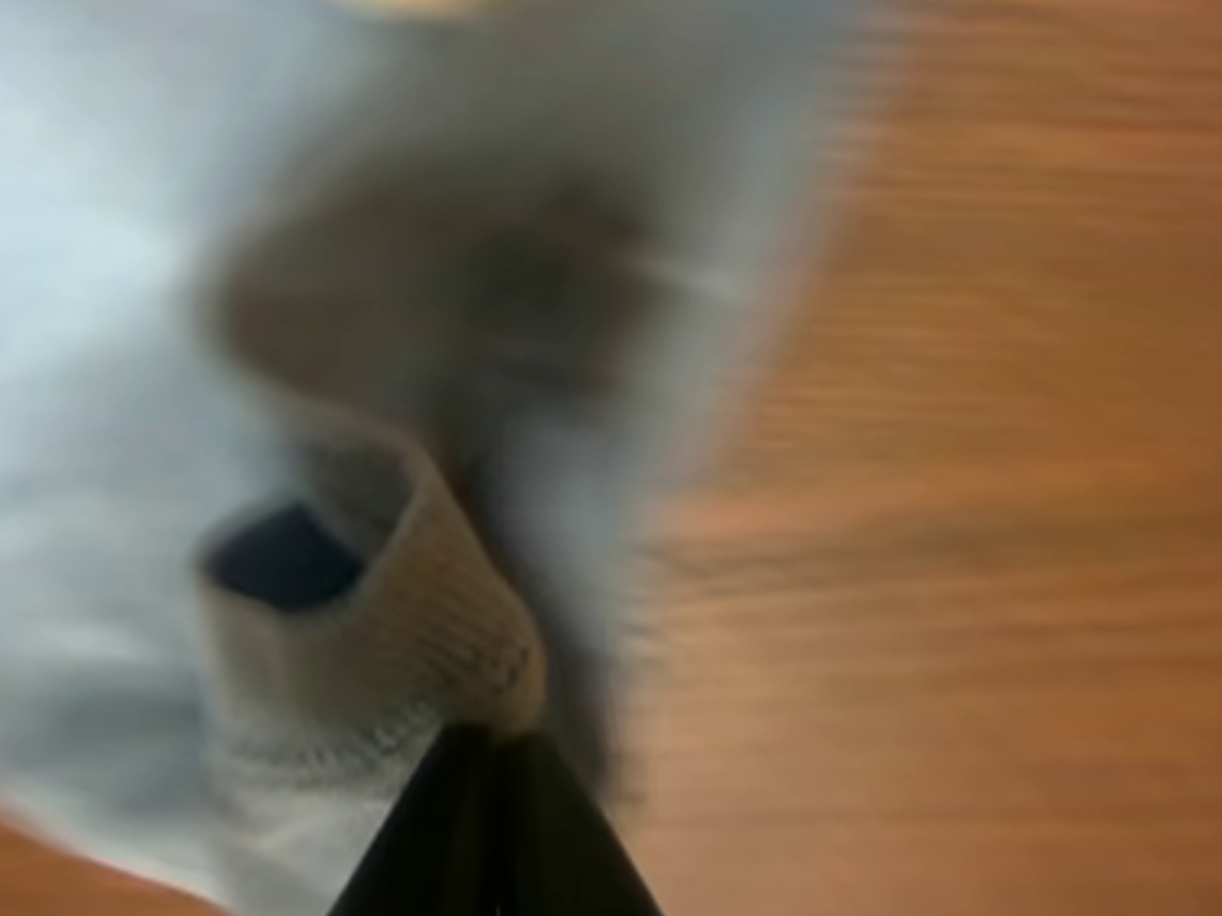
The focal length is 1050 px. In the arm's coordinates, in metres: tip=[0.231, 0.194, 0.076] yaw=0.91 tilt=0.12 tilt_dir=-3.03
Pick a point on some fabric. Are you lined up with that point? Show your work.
Fabric: pixel (27, 246)
Going straight down, the gripper lands at: (538, 448)
Gap right in the picture ≈ -0.067 m
Gap up in the picture ≈ 0.037 m
Picture right, in the arm's axes = (cos(yaw), sin(yaw)) = (cos(0.91), sin(0.91)) = (0.614, 0.790)
Picture up, in the arm's axes = (-sin(yaw), cos(yaw)) = (-0.790, 0.614)
Move = gap right · picture right + gap up · picture up = -0.067 · (0.614, 0.790) + 0.037 · (-0.790, 0.614) = (-0.070, -0.030) m
New position = tip + move = (0.231, 0.194) + (-0.070, -0.030) = (0.161, 0.164) m
Length of the move = √((-0.070)² + (-0.030)²) = 0.076 m
Lined up (within 0.02 m)? 0.076 ≥ 0.02, so no
